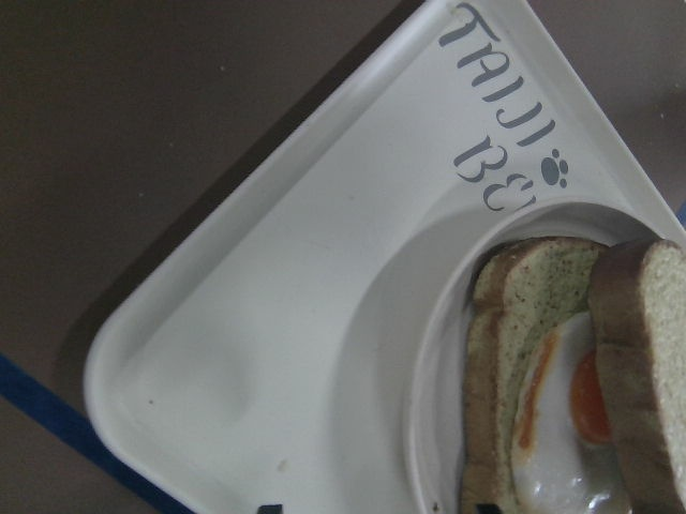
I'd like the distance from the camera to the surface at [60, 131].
17.0 centimeters.
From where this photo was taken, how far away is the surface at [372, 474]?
21.1 centimeters.
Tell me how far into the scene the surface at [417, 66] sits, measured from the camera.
22.9 centimeters.
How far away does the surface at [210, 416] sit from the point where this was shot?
18.5 centimeters.
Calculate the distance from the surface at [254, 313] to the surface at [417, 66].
13.4 centimeters.
